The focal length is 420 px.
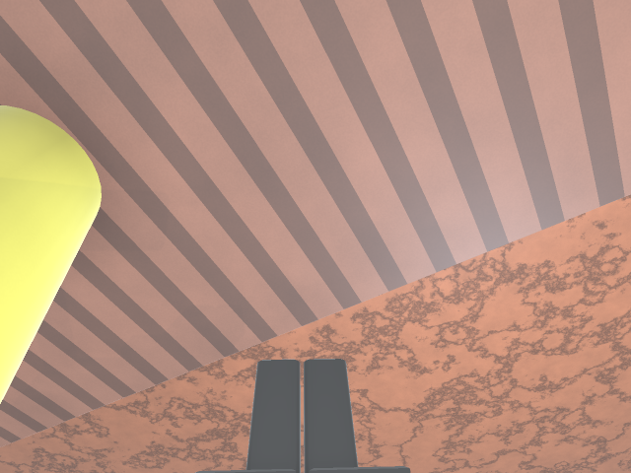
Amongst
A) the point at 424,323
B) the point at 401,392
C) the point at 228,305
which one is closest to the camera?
the point at 228,305

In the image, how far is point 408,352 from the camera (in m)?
1.177

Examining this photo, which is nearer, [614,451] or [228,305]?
[228,305]

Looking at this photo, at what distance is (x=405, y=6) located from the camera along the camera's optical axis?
0.148 metres

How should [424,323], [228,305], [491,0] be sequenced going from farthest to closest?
1. [424,323]
2. [228,305]
3. [491,0]

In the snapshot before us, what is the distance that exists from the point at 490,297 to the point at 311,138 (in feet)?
3.319

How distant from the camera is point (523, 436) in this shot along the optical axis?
1.410 m

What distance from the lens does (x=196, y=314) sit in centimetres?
23.0

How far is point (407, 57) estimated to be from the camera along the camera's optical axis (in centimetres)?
15.7

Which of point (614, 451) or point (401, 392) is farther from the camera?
point (614, 451)

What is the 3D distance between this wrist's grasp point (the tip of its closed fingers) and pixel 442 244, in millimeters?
107

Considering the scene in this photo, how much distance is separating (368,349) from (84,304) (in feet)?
3.345

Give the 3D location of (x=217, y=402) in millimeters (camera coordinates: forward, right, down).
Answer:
(1299, -301, 510)

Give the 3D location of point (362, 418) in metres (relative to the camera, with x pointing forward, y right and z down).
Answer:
(1.349, 0.149, 0.580)

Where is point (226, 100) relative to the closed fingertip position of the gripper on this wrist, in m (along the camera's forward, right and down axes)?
(0.036, -0.031, -0.098)

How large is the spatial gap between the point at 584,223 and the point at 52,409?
1028 mm

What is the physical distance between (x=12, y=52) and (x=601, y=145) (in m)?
0.234

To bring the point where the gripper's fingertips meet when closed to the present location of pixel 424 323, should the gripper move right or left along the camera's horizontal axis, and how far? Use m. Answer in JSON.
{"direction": "right", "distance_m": 0.291}

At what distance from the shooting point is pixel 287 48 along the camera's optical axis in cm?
15.5

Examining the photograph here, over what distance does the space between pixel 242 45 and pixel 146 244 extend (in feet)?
0.342

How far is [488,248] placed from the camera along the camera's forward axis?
207 millimetres

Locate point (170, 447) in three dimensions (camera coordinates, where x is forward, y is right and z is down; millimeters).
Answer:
(1438, -494, 718)

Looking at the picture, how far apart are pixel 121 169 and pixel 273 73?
0.078 m

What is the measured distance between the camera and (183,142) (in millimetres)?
175

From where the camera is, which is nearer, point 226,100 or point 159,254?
point 226,100

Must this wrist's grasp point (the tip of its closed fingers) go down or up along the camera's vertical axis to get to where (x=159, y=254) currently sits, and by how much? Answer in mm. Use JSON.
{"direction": "up", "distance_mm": 35}

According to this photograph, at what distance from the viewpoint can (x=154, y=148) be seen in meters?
0.177
